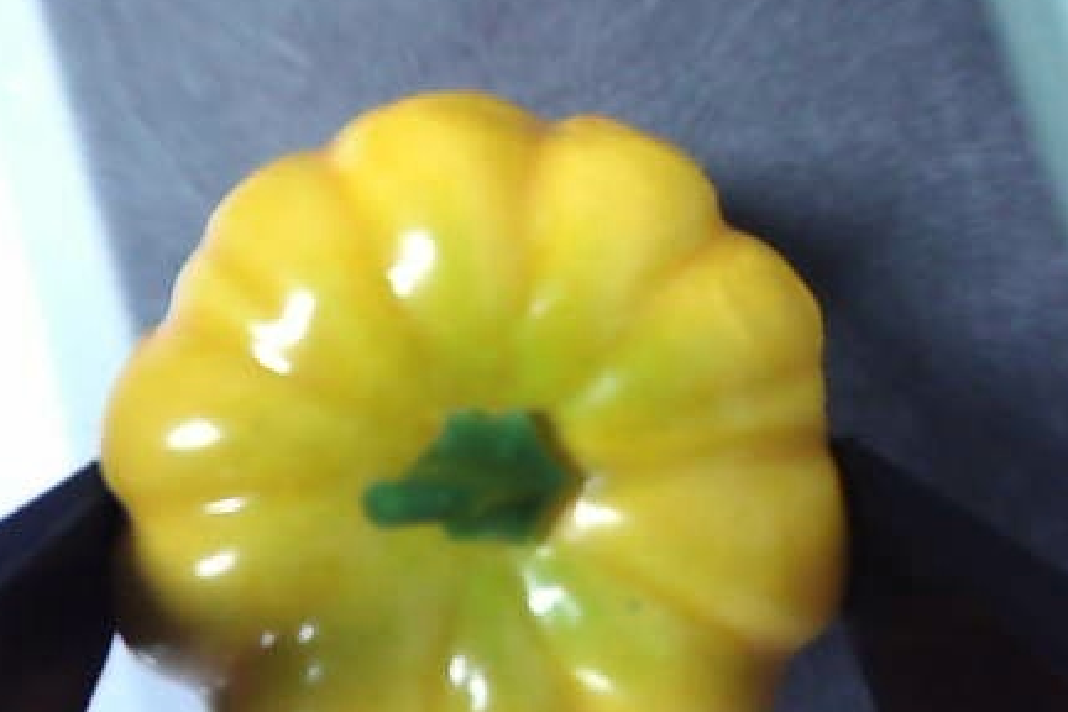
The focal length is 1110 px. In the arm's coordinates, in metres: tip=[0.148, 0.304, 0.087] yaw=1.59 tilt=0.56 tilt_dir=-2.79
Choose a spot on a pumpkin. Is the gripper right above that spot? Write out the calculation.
Pumpkin: at (483, 443)
Spot straight below the gripper: (486, 484)
Offset right in the image: about 0.004 m
Offset up in the image: about 0.005 m
Image right, in the arm's axes = (cos(yaw), sin(yaw)) = (cos(1.59), sin(1.59)) = (-0.019, 1.000)
Image up, in the arm's axes = (-sin(yaw), cos(yaw)) = (-1.000, -0.019)
Move = offset right * image right + offset up * image up = 0.004 * (-0.019, 1.000) + 0.005 * (-1.000, -0.019) = (-0.005, 0.004) m
Goal = tip + move = (0.148, 0.304) + (-0.005, 0.004) = (0.143, 0.308) m
Distance to move = sqrt((-0.005)^2 + 0.004^2) = 0.006 m
Lined up (within 0.02 m)? 0.006 < 0.02, so yes
